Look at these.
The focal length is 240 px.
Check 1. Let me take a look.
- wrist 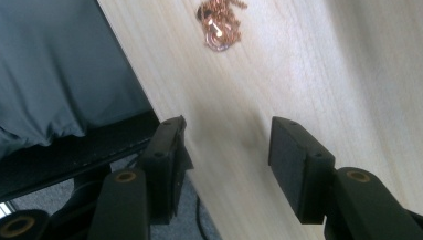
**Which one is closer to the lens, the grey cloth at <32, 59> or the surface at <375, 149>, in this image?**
The surface at <375, 149>

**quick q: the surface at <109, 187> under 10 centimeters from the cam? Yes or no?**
Yes

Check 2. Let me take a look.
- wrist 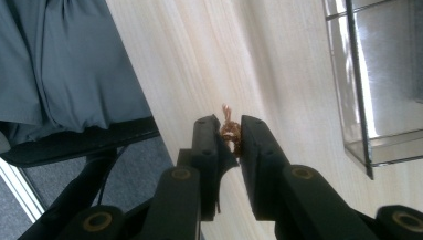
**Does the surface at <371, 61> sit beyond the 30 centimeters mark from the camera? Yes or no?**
No

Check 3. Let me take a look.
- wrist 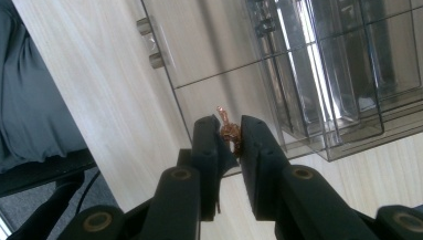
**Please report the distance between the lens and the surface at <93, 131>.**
About 26.0 centimeters

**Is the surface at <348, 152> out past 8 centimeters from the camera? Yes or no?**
Yes

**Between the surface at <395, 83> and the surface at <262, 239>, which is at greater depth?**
The surface at <262, 239>

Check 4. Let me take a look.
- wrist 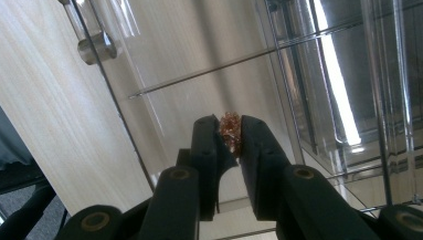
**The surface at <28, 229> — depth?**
About 36.6 centimeters

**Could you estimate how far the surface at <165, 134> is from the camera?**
About 19.3 centimeters

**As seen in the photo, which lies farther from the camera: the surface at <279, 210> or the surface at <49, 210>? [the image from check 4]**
The surface at <49, 210>

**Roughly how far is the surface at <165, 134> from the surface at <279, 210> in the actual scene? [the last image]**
About 13.1 centimeters

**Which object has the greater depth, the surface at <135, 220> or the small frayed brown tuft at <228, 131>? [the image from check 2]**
The small frayed brown tuft at <228, 131>

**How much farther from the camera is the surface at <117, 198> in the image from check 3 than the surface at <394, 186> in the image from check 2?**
5.6 centimeters

